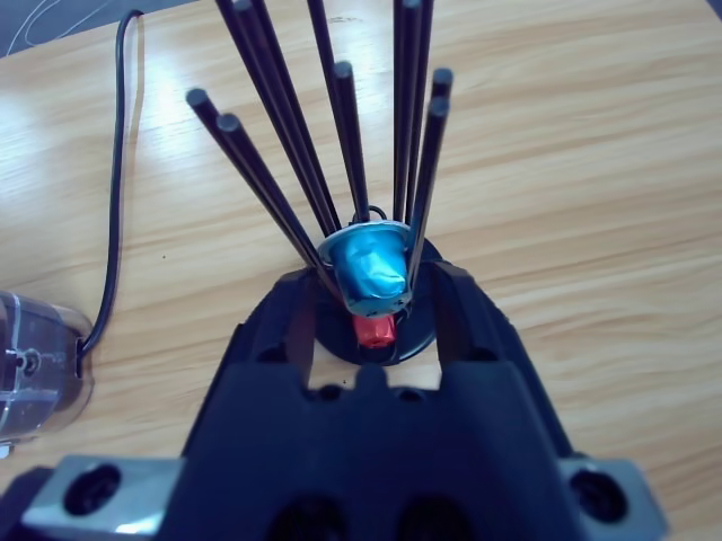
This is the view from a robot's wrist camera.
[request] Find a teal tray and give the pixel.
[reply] The camera can't see the teal tray from here.
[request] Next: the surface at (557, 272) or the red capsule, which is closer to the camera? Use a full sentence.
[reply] Of the two, the surface at (557, 272) and the red capsule, the one nearest the camera is the red capsule.
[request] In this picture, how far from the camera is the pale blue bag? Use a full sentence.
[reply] I can't find the pale blue bag in this picture.
